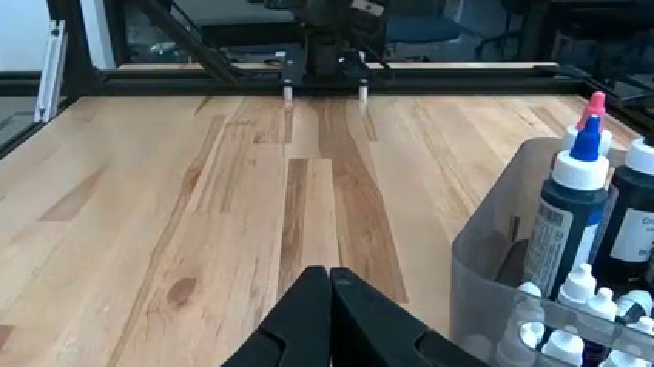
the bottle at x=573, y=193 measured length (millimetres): 103
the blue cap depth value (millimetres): 279
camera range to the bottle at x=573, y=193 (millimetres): 282
